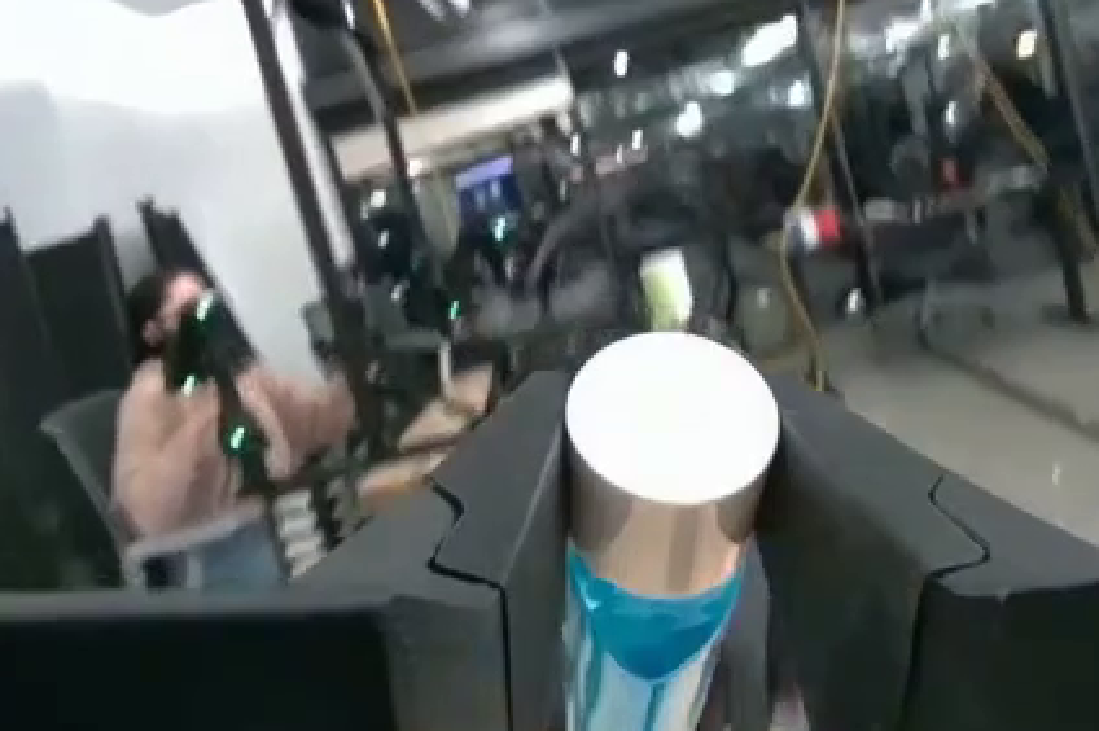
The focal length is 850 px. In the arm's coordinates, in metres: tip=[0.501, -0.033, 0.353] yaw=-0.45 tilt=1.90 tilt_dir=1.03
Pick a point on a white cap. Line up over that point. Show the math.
White cap: pixel (670, 429)
Where the gripper would land: (672, 410)
Offset right in the image ≈ -0.001 m
Offset up in the image ≈ -0.010 m
Image right, in the arm's axes = (cos(yaw), sin(yaw)) = (cos(-0.45), sin(-0.45)) = (0.900, -0.435)
Image up, in the arm's axes = (-sin(yaw), cos(yaw)) = (0.435, 0.900)
Move = offset right × image right + offset up × image up = -0.001 × (0.900, -0.435) + (-0.010) × (0.435, 0.900) = (-0.005, -0.009) m
Target = tip + move = (0.501, -0.033) + (-0.005, -0.009) = (0.496, -0.042) m
Length of the move = √((-0.005)² + (-0.009)²) = 0.010 m
Lined up before moving (within 0.02 m)? 0.010 < 0.02, so yes
